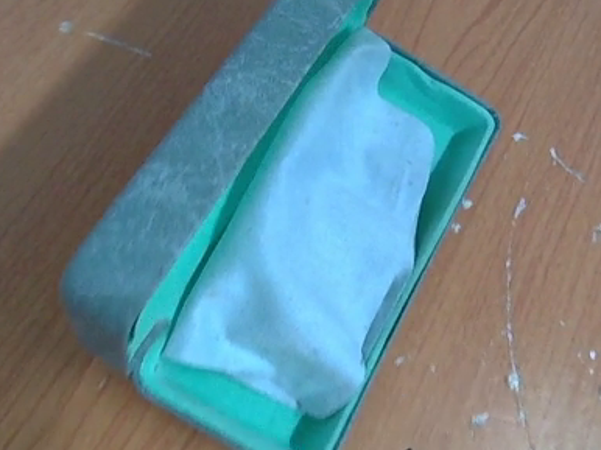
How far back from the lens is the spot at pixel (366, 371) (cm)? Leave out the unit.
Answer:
18.9
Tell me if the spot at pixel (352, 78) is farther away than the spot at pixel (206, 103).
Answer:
yes
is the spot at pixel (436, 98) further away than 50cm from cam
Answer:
no
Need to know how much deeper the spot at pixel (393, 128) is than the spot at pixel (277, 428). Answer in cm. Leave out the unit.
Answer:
5.1
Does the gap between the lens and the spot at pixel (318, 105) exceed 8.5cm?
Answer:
yes
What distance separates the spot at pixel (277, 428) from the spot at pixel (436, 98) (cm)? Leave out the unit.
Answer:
14.2
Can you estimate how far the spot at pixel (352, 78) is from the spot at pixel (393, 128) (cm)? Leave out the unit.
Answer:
3.1
